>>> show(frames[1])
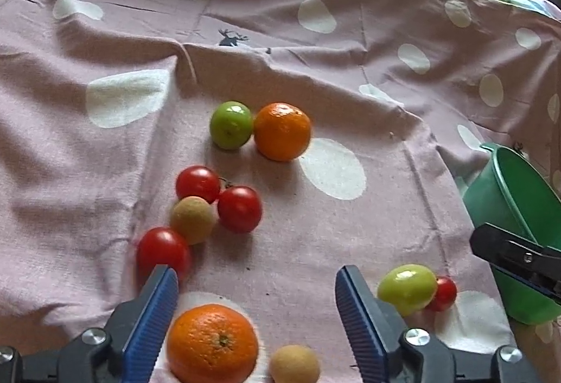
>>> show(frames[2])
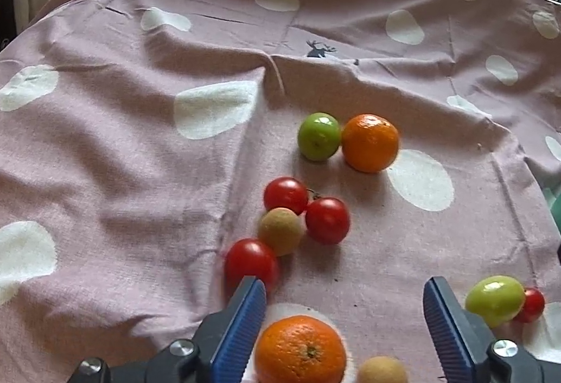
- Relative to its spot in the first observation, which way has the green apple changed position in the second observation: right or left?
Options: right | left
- right
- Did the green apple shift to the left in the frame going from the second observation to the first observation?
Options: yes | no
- yes
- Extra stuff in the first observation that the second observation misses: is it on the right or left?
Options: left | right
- right
